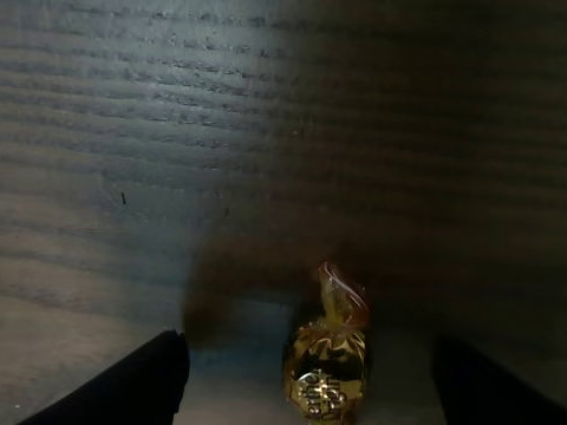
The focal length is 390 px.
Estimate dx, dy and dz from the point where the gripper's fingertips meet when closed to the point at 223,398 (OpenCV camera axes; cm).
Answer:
(-2.5, 2.1, 1.1)

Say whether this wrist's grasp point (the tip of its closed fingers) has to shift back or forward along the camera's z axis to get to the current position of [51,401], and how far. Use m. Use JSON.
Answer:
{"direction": "forward", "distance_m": 0.018}

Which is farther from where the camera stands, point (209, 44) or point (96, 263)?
point (96, 263)

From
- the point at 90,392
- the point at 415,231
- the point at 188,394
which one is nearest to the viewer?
the point at 90,392

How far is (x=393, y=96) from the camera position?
3.06 inches

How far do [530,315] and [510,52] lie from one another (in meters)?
0.062

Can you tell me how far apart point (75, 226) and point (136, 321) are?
0.094ft

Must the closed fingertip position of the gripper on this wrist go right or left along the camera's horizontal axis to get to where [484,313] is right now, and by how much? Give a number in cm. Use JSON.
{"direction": "right", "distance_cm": 4.1}

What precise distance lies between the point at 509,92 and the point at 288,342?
0.073 meters

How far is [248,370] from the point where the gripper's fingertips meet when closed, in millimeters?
22

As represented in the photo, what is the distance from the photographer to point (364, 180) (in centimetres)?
8.4

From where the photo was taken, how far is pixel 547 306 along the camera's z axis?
0.293ft

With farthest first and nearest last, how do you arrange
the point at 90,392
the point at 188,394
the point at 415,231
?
the point at 188,394
the point at 415,231
the point at 90,392

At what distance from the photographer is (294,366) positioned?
0.088 m

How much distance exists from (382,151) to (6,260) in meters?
0.095

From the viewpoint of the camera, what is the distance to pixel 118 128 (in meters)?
0.086

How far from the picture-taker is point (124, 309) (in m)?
0.103

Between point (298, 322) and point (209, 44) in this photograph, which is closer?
point (209, 44)

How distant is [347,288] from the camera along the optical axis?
0.280 ft

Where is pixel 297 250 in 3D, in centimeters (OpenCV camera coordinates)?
(0.3, 0.9, 9.2)

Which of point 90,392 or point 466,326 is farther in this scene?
point 466,326

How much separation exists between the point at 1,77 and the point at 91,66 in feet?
0.064

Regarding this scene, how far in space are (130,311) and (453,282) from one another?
0.267 feet

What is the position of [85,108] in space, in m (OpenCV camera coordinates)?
(-0.042, -0.022, 0.085)

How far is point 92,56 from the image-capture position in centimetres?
8.2

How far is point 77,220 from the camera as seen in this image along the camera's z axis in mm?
95

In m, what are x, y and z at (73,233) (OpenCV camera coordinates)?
(-0.050, 0.005, 0.096)
